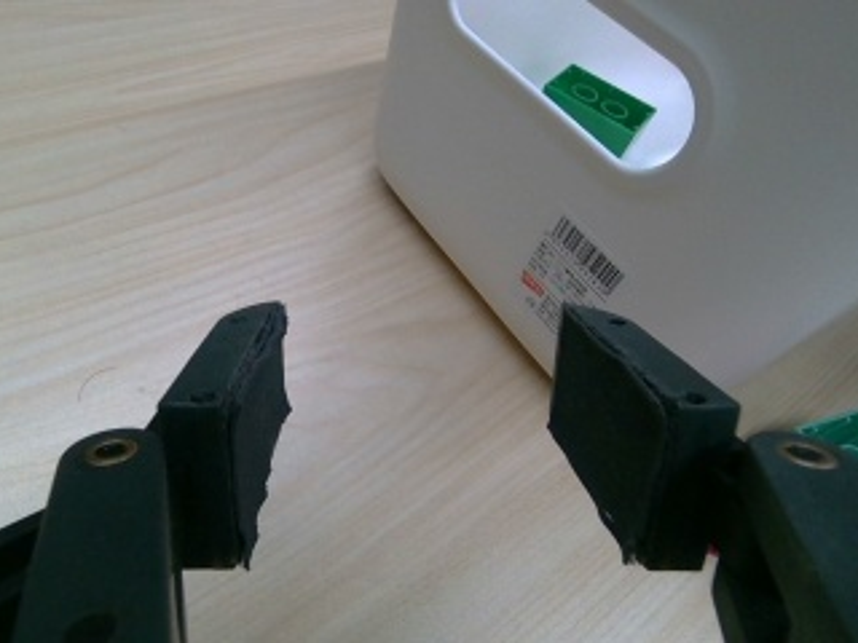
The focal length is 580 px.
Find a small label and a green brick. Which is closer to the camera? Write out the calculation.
Small label: at (572, 274), depth ≈ 16.6 cm
Green brick: at (612, 113), depth ≈ 26.9 cm
Comparison: 16.6 < 26.9
Closer to the camera: small label
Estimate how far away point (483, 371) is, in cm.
20.5
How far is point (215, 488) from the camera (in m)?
0.074
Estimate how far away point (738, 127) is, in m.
0.115
